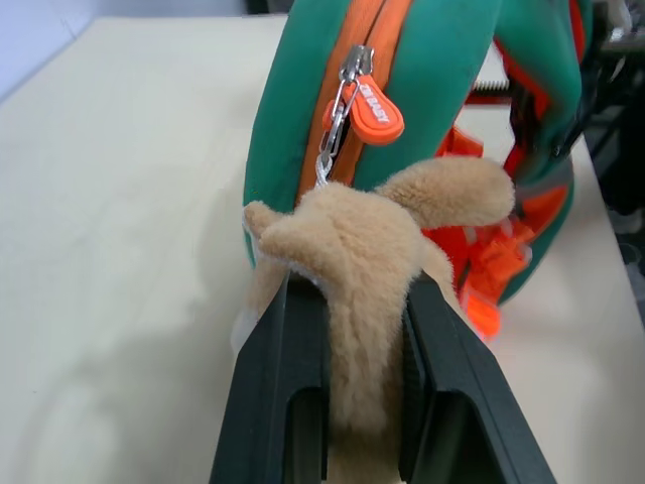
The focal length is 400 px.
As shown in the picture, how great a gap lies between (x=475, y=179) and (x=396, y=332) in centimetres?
5.5

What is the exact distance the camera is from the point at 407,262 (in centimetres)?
7.3

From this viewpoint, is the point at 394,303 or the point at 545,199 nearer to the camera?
the point at 394,303

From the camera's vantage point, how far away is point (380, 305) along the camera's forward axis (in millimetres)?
68

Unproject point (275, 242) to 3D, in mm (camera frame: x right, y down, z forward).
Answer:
(-9, 0, 73)

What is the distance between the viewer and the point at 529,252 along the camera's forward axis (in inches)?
10.97

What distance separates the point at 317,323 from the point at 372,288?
0.040 feet

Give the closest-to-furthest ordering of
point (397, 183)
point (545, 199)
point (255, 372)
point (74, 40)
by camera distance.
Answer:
1. point (255, 372)
2. point (397, 183)
3. point (545, 199)
4. point (74, 40)

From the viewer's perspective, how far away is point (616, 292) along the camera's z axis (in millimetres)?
366

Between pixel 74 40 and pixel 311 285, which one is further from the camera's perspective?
pixel 74 40

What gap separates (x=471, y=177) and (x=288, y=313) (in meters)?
0.066

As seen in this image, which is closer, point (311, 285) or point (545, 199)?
point (311, 285)

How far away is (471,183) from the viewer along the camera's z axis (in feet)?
0.339

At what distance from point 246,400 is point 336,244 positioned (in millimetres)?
30

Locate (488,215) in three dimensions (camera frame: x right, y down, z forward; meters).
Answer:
(0.044, -0.008, 0.106)

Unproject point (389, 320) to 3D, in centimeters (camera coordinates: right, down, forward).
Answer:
(1.1, 1.3, 6.7)

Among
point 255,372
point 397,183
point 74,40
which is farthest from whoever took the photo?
point 74,40

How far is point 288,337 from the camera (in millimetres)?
60

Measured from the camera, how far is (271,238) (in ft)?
0.243

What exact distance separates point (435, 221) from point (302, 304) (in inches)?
2.14

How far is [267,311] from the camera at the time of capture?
0.069 metres

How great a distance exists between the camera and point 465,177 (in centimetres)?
10.4
